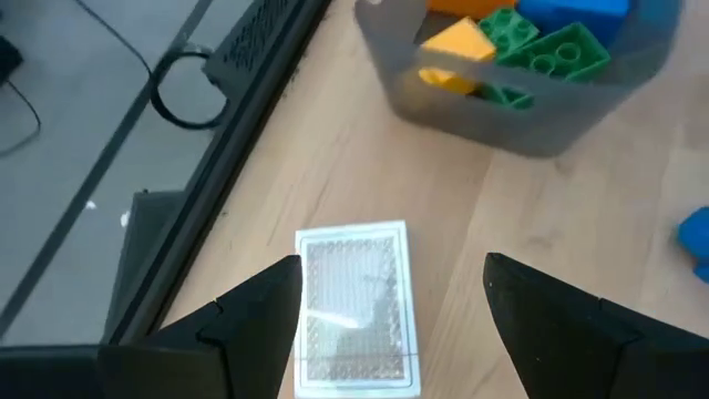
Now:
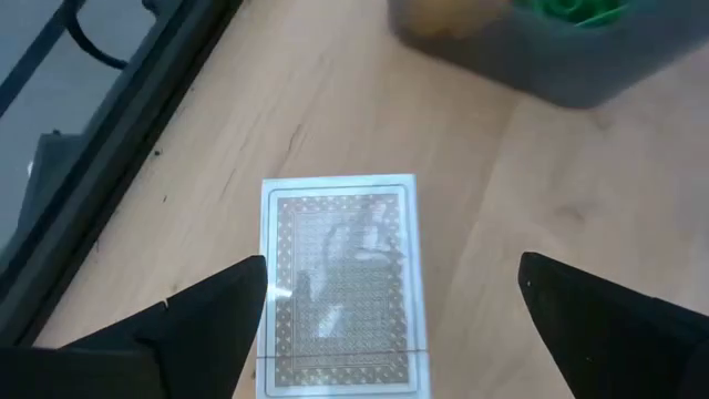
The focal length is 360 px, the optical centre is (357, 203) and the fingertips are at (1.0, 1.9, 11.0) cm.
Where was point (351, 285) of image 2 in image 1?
[360, 305]
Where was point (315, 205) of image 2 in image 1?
[333, 247]
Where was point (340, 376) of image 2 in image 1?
[354, 372]
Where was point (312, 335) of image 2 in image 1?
[333, 342]
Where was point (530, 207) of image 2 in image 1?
[505, 239]
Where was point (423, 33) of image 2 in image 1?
[413, 110]
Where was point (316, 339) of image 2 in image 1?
[335, 345]
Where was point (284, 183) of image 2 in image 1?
[311, 232]
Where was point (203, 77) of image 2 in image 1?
[252, 157]
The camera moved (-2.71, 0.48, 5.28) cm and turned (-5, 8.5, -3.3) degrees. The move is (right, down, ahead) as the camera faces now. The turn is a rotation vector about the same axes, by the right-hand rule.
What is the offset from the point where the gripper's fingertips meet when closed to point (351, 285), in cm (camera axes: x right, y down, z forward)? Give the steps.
Same point in image 1: (360, 305)
Lens distortion: small
Corrected for the turn = (360, 305) rotated by (5, -8.5, 3.3) degrees = (302, 271)
Disparity in x = 302 − 351 = -49 px
Pixels from centre = 302 − 357 = -55 px
Depth = (focal length × move right − pixels from centre × move ahead) / disparity = (360 × (-2.71) − (-55) × 5.28) / (-49) = (-975.6 − (-290.4)) / (-49) = -685.2 / (-49) = 14.0 cm
Right of the camera = (x − centre x) × depth / focal length = (351 − 357) × 14.0 / 360 = -0.2 cm
Down from the camera = (y − centre y) × depth / focal length = (285 − 203) × 14.0 / 360 = 3.2 cm
Offset = (right, down, depth) − fingertips = (-0.2, 3.2, 14.0) − (1.0, 1.9, 11.0) = (-1.2, 1.3, 3.0) cm
If I closed now, would that point be between the fingertips? no
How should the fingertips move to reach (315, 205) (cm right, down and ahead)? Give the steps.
Same point in image 1: (333, 247)
Lens distortion: small
Corrected for the turn = (333, 247) rotated by (5, -8.5, 3.3) degrees = (277, 213)
Disparity in x = 277 − 315 = -38 px
Pixels from centre = 277 − 357 = -80 px
Depth = (focal length × move right − pixels from centre × move ahead) / disparity = (360 × (-2.71) − (-80) × 5.28) / (-38) = (-975.6 − (-422.4)) / (-38) = -553.2 / (-38) = 14.6 cm
Right of the camera = (x − centre x) × depth / focal length = (315 − 357) × 14.6 / 360 = -1.7 cm
Down from the camera = (y − centre y) × depth / focal length = (205 − 203) × 14.6 / 360 = 0.1 cm
Offset = (right, down, depth) − fingertips = (-1.7, 0.1, 14.6) − (1.0, 1.9, 11.0) = (-2.7, -1.8, 3.6) cm
If I closed now, would that point be between the fingertips? no
